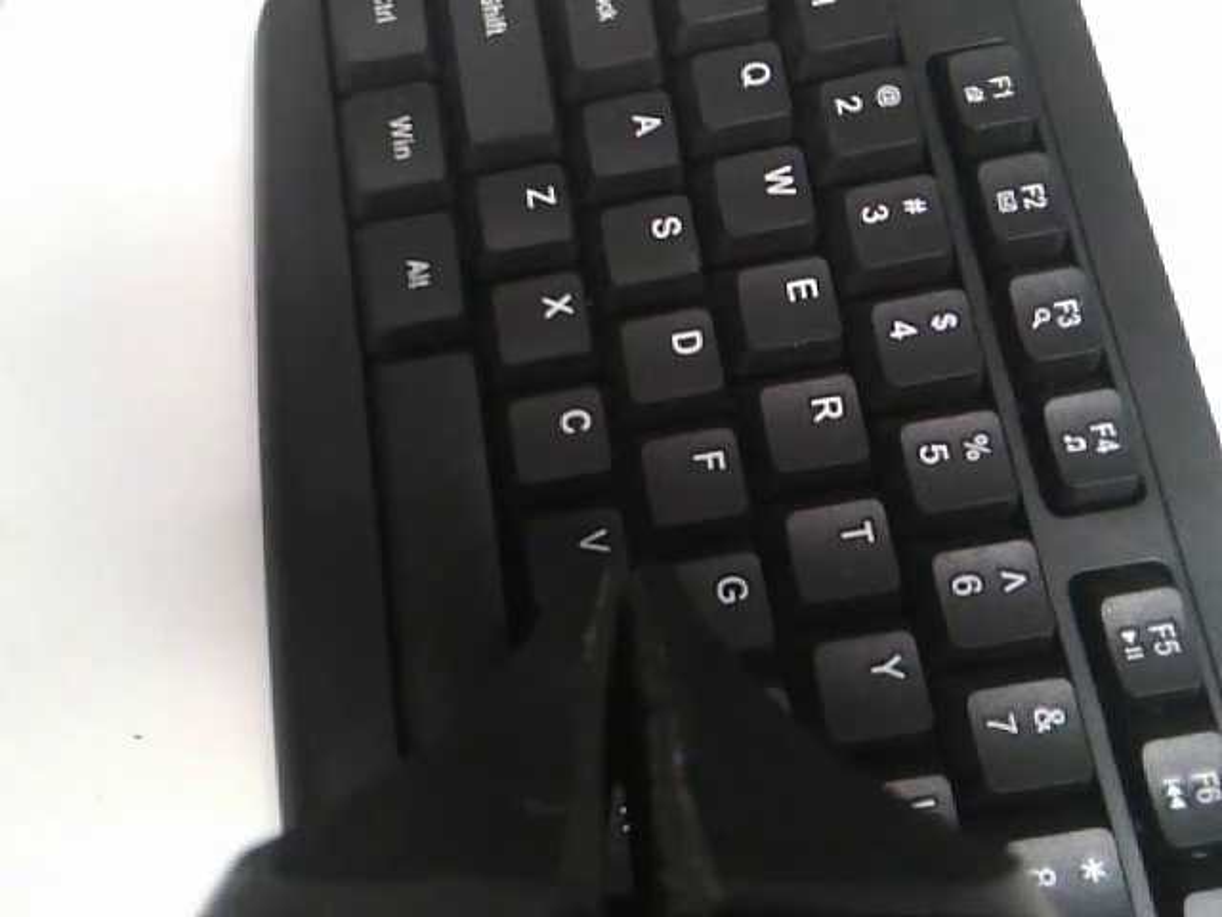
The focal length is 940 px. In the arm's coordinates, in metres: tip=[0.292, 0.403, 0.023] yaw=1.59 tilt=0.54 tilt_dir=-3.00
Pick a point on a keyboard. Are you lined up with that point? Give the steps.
Keyboard: at (760, 297)
Where the gripper would land: (625, 675)
Error right in the picture: about 0.020 m
Error up in the picture: about 0.058 m
Picture right, in the arm's axes = (cos(yaw), sin(yaw)) = (cos(1.59), sin(1.59)) = (-0.019, 1.000)
Picture up, in the arm's axes = (-sin(yaw), cos(yaw)) = (-1.000, -0.019)
Move = error right * picture right + error up * picture up = 0.020 * (-0.019, 1.000) + 0.058 * (-1.000, -0.019) = (-0.058, 0.019) m
Goal = tip + move = (0.292, 0.403) + (-0.058, 0.019) = (0.234, 0.422) m
Length of the move = sqrt((-0.058)^2 + 0.019^2) = 0.061 m
Lined up (within 0.02 m)? 0.061 >= 0.02, so no
